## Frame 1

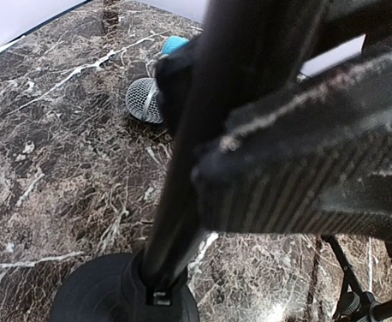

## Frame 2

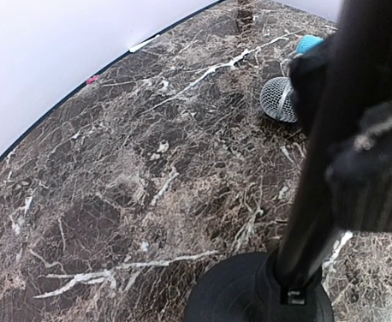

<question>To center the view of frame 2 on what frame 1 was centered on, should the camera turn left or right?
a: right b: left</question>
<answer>a</answer>
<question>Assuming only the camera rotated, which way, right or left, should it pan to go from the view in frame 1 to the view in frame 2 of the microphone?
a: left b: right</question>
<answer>a</answer>
